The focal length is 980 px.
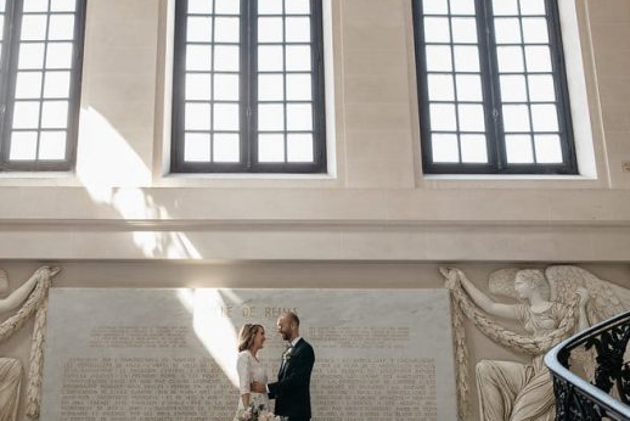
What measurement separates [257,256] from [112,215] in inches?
64.5

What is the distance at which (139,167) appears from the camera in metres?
10.9

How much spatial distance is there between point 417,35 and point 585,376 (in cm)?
461

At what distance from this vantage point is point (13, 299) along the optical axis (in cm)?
1024

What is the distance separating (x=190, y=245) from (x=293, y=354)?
2.41 meters

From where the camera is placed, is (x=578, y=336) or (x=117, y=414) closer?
(x=578, y=336)

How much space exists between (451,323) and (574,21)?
419cm

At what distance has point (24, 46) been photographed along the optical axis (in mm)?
11820

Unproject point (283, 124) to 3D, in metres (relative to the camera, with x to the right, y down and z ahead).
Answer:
(-0.38, -1.04, 11.79)

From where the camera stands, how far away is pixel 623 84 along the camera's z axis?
11.6m

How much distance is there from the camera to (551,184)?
36.9 feet

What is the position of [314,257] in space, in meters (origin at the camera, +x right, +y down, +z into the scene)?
(-0.01, 0.51, 10.60)

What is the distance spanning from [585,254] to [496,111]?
2195 millimetres

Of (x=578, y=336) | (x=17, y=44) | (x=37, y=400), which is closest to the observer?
(x=578, y=336)

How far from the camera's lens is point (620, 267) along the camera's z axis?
10.8m

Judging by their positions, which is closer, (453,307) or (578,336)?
(578,336)

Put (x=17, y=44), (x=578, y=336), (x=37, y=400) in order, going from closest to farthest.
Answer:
(x=578, y=336)
(x=37, y=400)
(x=17, y=44)

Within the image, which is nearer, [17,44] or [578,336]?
[578,336]

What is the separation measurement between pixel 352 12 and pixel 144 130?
2876 mm

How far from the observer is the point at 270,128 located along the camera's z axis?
11.8 m

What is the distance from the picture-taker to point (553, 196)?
1095 centimetres

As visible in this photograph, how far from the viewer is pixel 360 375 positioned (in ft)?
33.4

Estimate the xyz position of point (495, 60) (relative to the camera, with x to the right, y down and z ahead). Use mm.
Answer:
(2228, -1857, 12181)
